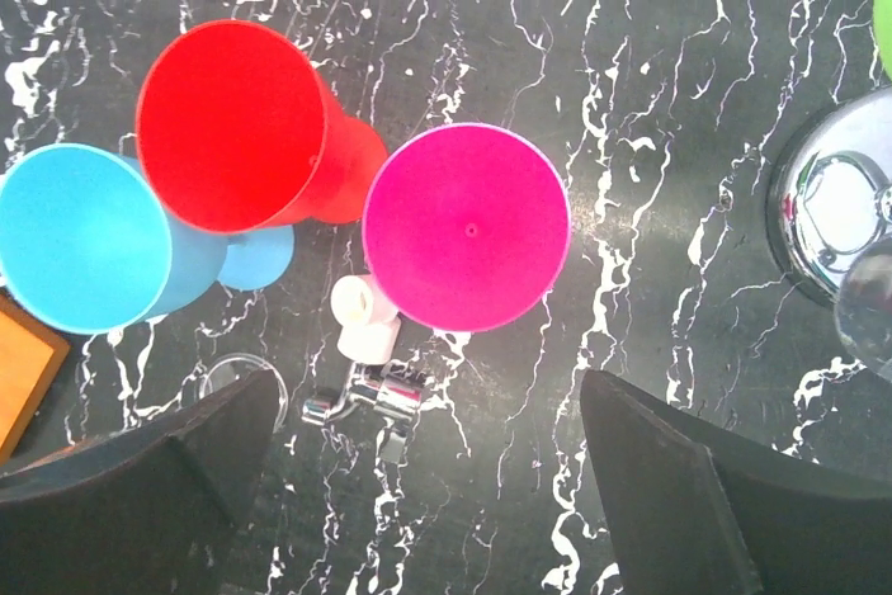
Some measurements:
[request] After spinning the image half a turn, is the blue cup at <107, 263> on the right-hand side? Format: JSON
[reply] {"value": "yes"}
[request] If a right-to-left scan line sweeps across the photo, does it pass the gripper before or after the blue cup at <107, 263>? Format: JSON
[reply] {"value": "before"}
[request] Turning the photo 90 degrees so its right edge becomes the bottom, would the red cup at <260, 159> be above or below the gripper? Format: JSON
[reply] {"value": "above"}
